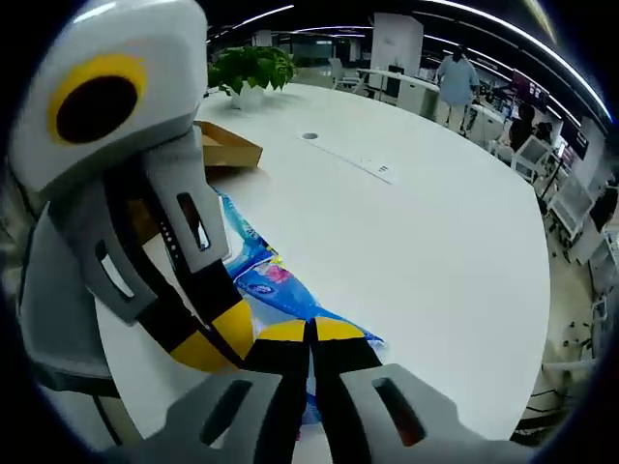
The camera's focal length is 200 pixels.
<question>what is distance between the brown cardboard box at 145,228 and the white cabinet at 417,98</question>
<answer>From the brown cardboard box at 145,228 to the white cabinet at 417,98 it is 3.179 meters.</answer>
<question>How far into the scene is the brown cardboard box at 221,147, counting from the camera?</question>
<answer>The photo places the brown cardboard box at 221,147 at a depth of 0.284 meters.</answer>
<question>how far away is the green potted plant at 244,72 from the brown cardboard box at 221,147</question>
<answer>Going straight from the brown cardboard box at 221,147 to the green potted plant at 244,72 covers 0.519 meters.</answer>
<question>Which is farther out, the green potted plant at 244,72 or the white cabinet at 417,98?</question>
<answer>Of the green potted plant at 244,72 and the white cabinet at 417,98, the more remote from the camera is the white cabinet.</answer>
